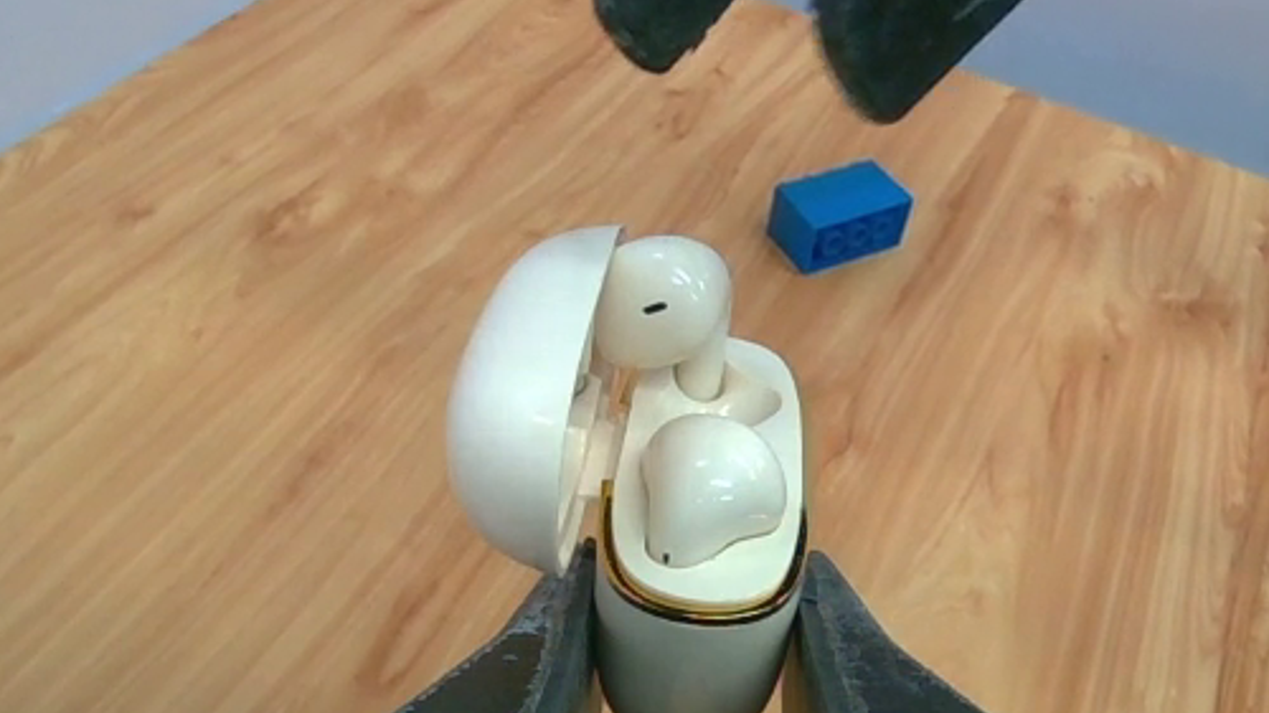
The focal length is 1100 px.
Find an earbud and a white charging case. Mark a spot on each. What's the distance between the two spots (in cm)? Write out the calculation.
Earbud: pixel (716, 483), depth: about 11.1 cm
White charging case: pixel (559, 419), depth: about 10.2 cm
Gap in the image plane: about 1.6 cm
Depth gap = 11.1 - 10.2 = 0.9 cm
Total distance = sqrt(gap in the image plane^2 + depth gap^2) = sqrt(1.6^2 + 0.9^2) = 1.8 cm
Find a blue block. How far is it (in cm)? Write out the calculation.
Position in the image: (843, 209)
Opposite edges: (770, 236), (909, 196)
Size in pixels = sqrt((909 - 770)^2 + (236 - 196)^2) = 145 px
Physical size: about 7.5 cm
Distance from the camera = focal length * physical size / size in pixels = 1100 * 7.5 / 145 = 56.9 cm
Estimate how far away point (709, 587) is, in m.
0.11
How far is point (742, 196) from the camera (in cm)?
61.1
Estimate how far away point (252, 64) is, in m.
0.64
